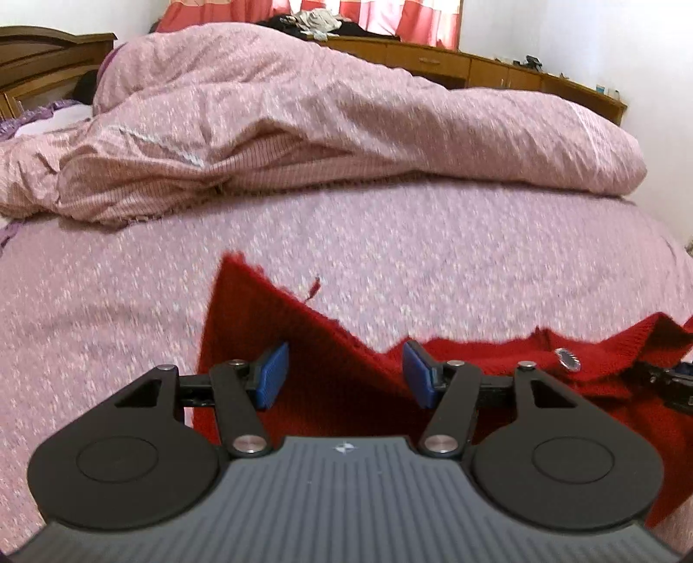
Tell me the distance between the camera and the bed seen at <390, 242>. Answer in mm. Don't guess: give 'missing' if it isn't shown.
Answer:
399
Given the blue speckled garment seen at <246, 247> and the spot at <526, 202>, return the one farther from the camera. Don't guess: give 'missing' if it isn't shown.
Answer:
missing
